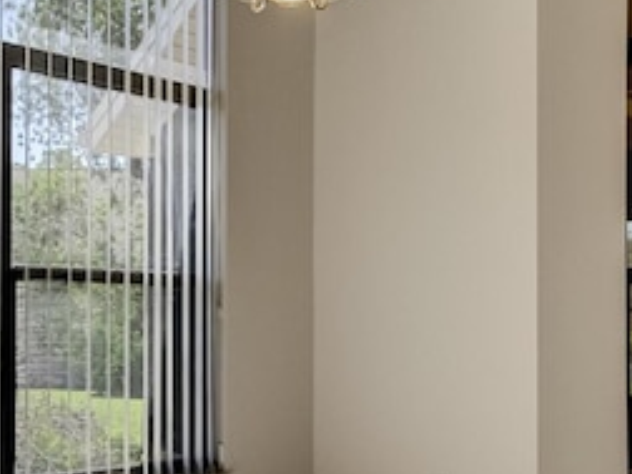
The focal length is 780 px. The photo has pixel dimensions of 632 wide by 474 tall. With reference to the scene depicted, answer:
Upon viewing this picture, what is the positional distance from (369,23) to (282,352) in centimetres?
151

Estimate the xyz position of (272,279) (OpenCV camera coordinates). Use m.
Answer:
(-0.21, 0.20, 3.55)

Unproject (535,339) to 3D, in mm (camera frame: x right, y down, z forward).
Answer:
(770, 378, 2899)

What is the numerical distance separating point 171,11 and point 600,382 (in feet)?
7.14

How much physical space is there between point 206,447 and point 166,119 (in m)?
1.39

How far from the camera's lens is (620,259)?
2912 mm

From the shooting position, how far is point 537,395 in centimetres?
288

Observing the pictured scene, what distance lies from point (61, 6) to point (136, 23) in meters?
0.32

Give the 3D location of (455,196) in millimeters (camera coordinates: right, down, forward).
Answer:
(532, -148, 3208)

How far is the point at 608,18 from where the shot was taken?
2.98 metres

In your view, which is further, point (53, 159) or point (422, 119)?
point (422, 119)

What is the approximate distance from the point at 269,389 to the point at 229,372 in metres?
0.25

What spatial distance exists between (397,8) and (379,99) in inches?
14.7

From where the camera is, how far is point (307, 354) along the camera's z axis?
12.1 feet

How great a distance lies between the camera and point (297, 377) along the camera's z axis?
143 inches

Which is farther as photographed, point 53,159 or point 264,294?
point 264,294

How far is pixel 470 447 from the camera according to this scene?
10.1 feet

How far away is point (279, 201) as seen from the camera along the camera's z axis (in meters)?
3.62

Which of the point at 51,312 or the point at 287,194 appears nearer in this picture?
the point at 51,312

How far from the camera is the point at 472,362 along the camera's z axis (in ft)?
10.2

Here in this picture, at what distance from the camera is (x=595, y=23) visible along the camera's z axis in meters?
2.99
